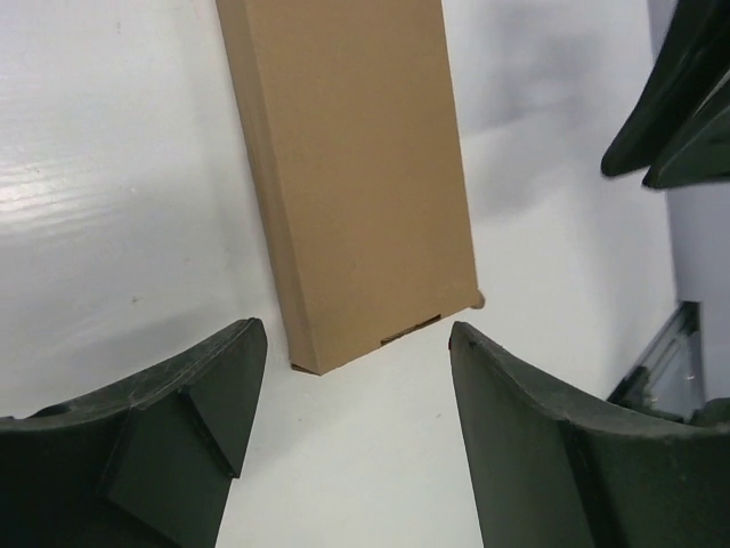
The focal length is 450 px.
Please report how much more distance separates the camera from the spot at (673, 134) than from the spot at (558, 504). Roughly is fine.

About 17cm.

For this image, determine the depth of the spot at (281, 336). Roughly is fine.

About 24cm.

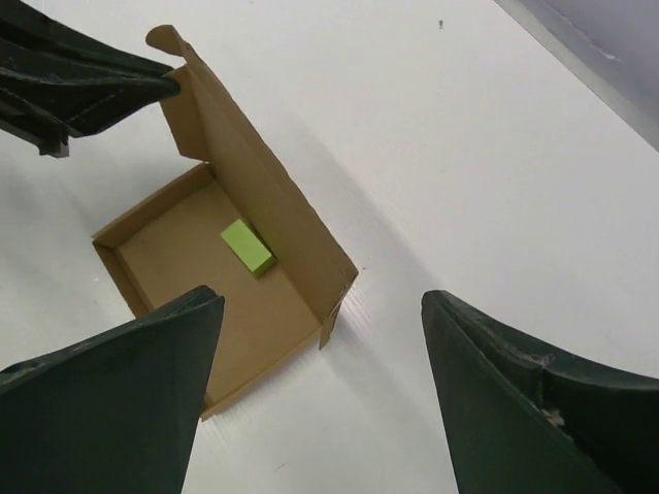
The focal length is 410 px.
Please report how much more distance separates the camera from the spot at (424, 410) than from the spot at (95, 46). Roughly is fine.

About 11cm.

For this image, determine the depth of the spot at (302, 419). Roughly is fine.

About 37cm.

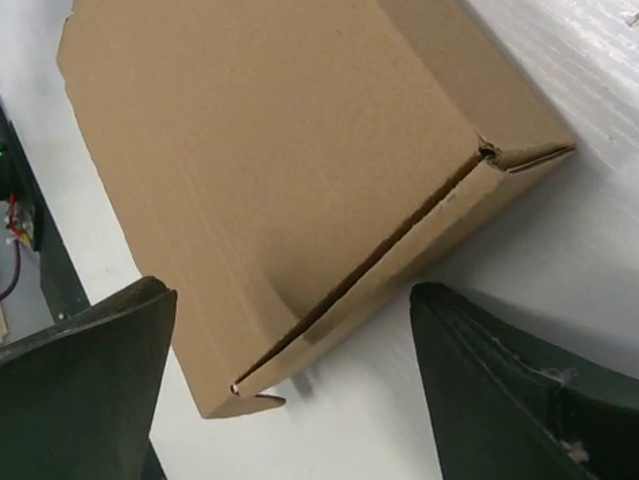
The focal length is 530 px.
Please report how much more distance separates the camera from the spot at (181, 397) than from the spot at (73, 448). Roughly is fine.

About 24cm.

For this image, determine the depth of the spot at (498, 429). Roughly is fine.

About 9cm.

